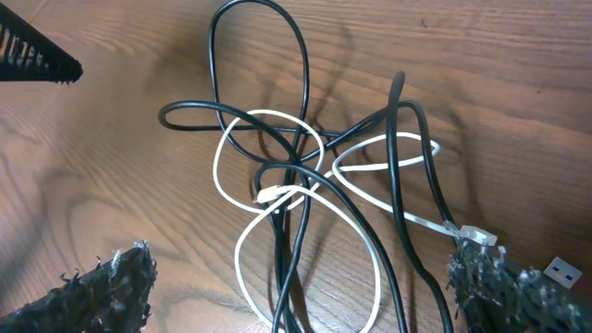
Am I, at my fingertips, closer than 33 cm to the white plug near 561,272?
Yep.
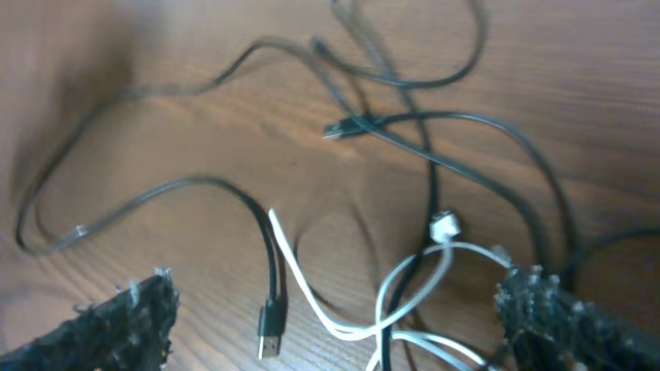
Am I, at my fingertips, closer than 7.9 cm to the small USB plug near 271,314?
Nope.
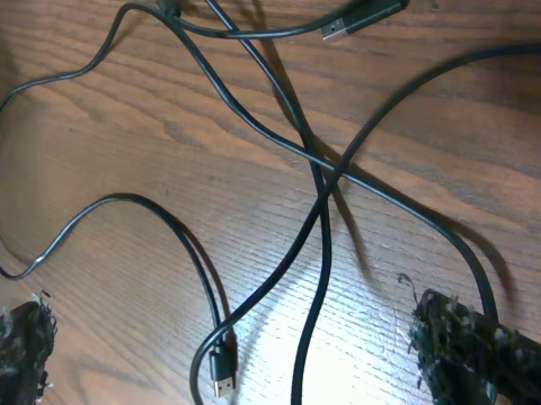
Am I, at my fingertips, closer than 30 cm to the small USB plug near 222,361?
Yep.
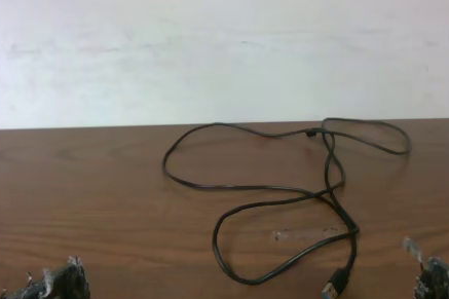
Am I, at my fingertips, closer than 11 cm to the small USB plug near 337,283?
Nope.
